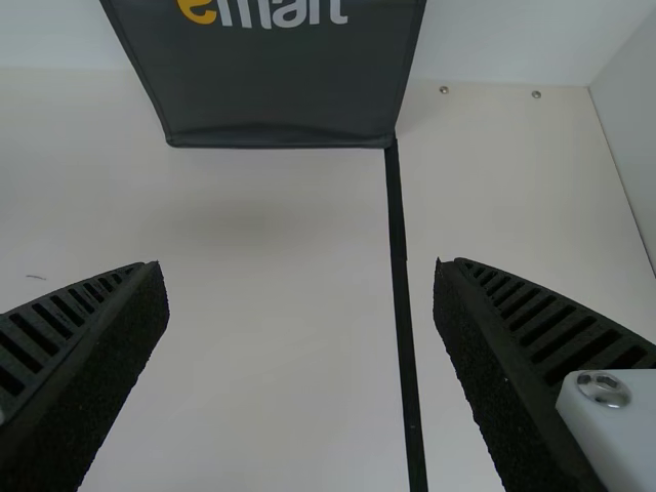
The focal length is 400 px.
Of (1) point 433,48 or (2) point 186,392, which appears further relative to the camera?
(1) point 433,48

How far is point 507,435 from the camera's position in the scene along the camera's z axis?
0.072 m

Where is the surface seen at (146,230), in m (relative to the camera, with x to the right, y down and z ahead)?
(-0.216, -0.018, 0.473)

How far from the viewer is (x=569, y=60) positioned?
56.6 centimetres

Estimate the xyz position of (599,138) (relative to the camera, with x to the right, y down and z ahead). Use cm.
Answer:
(38.3, -15.1, 56.4)

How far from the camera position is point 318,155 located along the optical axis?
0.529m

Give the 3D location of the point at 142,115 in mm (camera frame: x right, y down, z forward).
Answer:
(-253, -178, 545)

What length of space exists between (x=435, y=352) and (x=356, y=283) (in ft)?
0.367

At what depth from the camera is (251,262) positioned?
1.512 ft

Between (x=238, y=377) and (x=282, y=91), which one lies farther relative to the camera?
(x=282, y=91)

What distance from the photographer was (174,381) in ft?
1.322

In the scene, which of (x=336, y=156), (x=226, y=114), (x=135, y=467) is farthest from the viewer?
(x=336, y=156)

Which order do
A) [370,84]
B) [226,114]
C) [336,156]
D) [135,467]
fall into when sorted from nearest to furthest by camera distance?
[135,467] → [370,84] → [226,114] → [336,156]

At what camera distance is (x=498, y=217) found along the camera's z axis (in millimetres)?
501

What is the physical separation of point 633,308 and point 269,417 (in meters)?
0.427

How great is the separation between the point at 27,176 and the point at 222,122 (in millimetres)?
256

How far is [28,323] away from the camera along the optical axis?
0.263ft

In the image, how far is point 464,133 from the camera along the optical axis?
0.555 metres

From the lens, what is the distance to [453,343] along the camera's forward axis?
0.327 ft

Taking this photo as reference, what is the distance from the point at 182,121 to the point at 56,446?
48.2cm

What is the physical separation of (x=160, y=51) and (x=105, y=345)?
1.296ft

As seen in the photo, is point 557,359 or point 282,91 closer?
point 557,359
